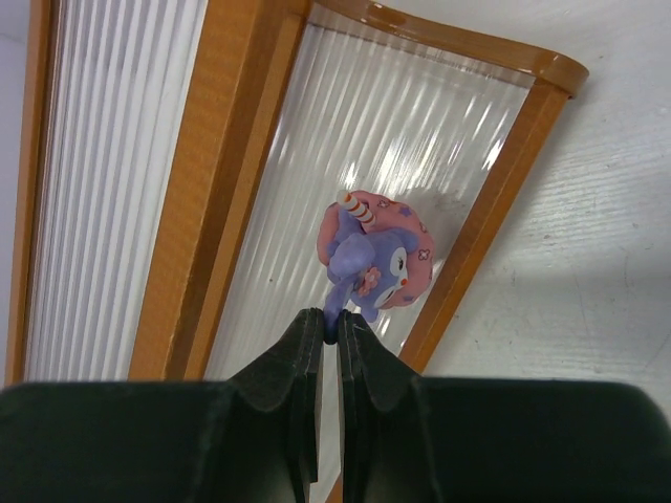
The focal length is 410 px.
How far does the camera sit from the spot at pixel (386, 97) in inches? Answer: Around 9.9 inches.
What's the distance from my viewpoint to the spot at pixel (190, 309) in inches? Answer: Around 5.1 inches.
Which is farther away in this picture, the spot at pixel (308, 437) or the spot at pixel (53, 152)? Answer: The spot at pixel (53, 152).
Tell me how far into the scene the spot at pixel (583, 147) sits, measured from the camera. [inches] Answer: Around 7.6 inches.
